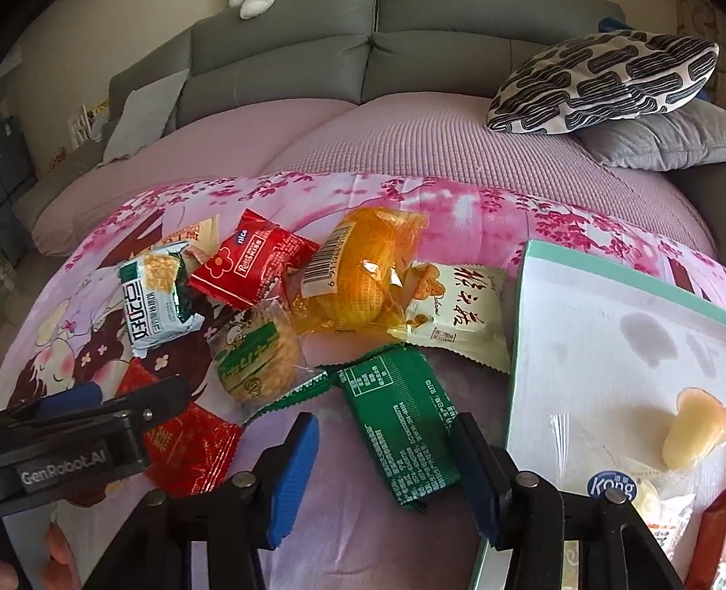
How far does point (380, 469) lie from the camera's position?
11.0 centimetres

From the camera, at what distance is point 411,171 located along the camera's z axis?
0.346m

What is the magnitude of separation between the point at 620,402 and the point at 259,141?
2.199 feet

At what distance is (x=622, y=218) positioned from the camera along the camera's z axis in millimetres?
262

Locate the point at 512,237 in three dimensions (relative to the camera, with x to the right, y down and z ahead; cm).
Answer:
(12.0, -4.9, 23.2)

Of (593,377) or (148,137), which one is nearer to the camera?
(593,377)

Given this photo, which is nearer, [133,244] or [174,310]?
[174,310]

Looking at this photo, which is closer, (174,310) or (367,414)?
(367,414)

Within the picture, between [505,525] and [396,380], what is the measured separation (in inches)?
3.30

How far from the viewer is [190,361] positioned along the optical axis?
0.185 metres

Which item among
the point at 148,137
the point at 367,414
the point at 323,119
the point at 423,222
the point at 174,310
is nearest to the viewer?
the point at 367,414

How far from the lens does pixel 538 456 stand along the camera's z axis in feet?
0.389

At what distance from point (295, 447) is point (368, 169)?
33.8 cm

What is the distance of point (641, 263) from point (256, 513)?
32.4cm

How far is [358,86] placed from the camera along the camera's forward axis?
787 mm

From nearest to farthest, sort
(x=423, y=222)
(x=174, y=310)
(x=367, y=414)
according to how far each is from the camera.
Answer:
1. (x=367, y=414)
2. (x=174, y=310)
3. (x=423, y=222)

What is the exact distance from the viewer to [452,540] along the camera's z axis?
0.331ft

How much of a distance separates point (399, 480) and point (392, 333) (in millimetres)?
75

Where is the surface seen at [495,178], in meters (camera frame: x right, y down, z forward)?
(0.149, -0.139, 0.323)

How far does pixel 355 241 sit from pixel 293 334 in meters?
0.061

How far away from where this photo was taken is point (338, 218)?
27.1cm

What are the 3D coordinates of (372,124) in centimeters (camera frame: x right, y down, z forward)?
(1.2, -28.4, 46.4)

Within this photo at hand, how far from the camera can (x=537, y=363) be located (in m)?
0.154
